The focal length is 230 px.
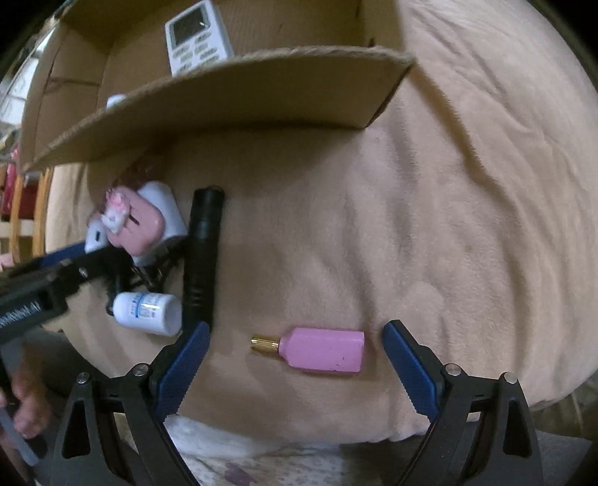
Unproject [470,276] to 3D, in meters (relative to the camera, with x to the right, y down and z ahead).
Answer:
(0.103, 0.010, 0.108)

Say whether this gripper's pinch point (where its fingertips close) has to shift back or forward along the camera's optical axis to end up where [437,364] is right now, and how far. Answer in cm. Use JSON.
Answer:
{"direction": "back", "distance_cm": 5.9}

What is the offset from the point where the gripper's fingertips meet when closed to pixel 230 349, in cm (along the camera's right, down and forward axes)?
(-4.3, 1.9, 0.1)

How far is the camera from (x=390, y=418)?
0.117 meters

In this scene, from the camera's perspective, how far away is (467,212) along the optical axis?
0.349ft

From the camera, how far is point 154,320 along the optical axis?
0.367 feet

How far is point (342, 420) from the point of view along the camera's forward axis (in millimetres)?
122

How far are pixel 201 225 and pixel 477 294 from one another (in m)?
0.169

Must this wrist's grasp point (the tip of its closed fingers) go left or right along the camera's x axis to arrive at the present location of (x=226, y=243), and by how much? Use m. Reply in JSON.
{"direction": "left", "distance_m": 0.042}

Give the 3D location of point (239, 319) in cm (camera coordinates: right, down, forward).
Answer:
(-3.4, 3.5, 12.9)

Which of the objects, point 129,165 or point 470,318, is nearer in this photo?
point 470,318

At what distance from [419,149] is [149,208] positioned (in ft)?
0.514

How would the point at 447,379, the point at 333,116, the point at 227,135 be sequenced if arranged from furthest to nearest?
the point at 227,135, the point at 333,116, the point at 447,379

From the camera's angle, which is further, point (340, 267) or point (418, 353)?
point (340, 267)

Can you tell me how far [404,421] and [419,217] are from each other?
133 millimetres

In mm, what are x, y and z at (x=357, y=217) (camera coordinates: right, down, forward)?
(32, -22, 117)

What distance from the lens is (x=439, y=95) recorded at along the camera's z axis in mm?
104

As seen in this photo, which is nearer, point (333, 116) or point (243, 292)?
point (333, 116)

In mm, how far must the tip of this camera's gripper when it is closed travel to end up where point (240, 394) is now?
66

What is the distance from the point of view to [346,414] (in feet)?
0.397

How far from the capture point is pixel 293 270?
4.85 inches

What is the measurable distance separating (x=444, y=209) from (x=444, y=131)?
0.175 ft

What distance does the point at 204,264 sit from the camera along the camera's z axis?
0.400ft

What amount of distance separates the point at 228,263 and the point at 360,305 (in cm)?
7.7

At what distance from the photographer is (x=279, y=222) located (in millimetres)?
123

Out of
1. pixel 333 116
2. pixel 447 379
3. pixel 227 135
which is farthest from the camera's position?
pixel 227 135

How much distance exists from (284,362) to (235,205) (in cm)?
9.6
